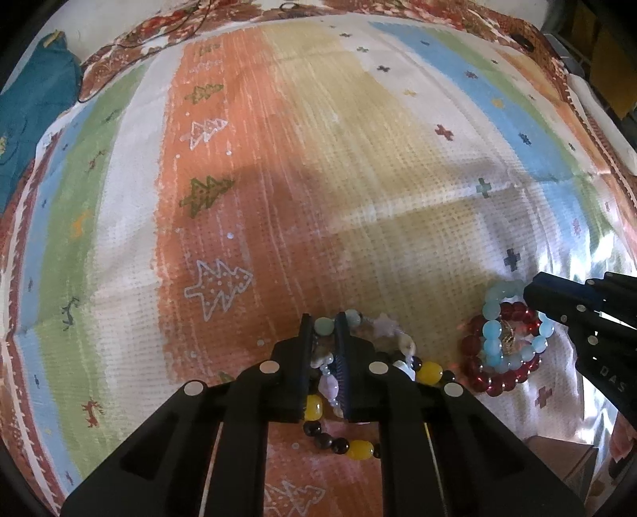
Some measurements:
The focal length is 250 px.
Q1. Give the range difference of the spot at pixel (352, 254) relative to the spot at pixel (202, 389).
Options: 16 centimeters | 7 centimeters | 35 centimeters
A1. 7 centimeters

Q2. what is distance of the spot at pixel (504, 286) to the camera
Options: 19 centimeters | 29 centimeters | 13 centimeters
A2. 13 centimeters

Q3. does the spot at pixel (122, 348) sit further than 30 centimeters away from the lens
Options: Yes | No
A3. No

